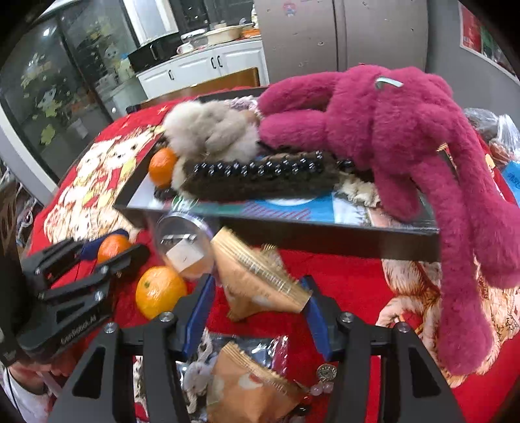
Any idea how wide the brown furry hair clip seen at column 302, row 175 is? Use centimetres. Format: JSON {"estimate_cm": 2.9}
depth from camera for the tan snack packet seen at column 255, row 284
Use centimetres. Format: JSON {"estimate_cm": 9.2}
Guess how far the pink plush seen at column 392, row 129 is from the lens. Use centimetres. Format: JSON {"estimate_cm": 8.4}
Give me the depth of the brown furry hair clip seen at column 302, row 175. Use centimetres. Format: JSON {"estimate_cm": 13.3}
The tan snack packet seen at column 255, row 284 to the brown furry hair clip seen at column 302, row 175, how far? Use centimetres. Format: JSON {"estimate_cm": 8.1}
